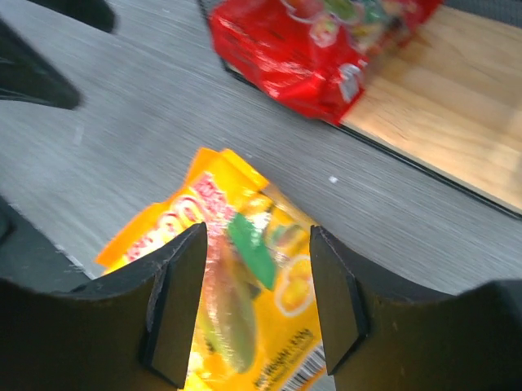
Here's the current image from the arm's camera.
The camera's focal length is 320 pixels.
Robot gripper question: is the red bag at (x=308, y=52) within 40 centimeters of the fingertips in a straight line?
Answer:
yes
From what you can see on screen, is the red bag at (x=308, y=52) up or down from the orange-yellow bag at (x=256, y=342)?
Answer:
up
